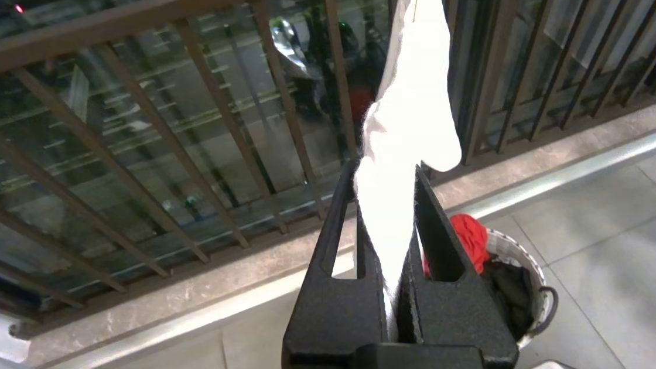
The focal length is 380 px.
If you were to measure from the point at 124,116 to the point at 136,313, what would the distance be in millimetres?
687

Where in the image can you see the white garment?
(410, 112)

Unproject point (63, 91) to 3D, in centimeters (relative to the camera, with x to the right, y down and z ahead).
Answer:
(-44.1, -15.5, 65.1)

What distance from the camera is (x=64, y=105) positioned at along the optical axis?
0.664 metres

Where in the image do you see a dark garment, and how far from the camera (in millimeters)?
[510,294], 957 millimeters

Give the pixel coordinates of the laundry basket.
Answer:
(536, 270)

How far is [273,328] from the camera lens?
129.6 cm

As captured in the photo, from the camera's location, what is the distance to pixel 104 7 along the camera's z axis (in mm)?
593

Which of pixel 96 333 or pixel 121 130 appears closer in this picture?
pixel 121 130

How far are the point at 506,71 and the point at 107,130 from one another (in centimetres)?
96.2

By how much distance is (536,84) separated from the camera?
3.576ft

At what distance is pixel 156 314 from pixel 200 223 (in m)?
0.322

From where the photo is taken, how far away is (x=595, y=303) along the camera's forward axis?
1.218 m

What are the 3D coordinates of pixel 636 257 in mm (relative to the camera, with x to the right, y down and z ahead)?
(1103, 261, 1289)

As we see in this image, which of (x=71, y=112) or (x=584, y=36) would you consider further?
(x=584, y=36)

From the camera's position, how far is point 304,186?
43.64 inches

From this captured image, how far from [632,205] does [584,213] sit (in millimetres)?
191

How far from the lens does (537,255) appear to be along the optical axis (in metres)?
1.346

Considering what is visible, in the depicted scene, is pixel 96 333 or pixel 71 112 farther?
pixel 96 333

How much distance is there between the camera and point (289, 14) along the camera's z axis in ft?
2.260
